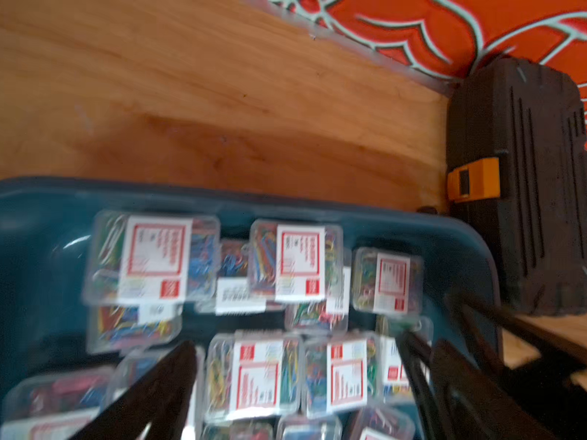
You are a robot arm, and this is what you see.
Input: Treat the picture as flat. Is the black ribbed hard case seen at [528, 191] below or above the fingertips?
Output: Above
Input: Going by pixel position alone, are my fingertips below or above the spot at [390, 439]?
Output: Above
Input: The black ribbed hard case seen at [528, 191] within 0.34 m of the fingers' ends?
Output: Yes
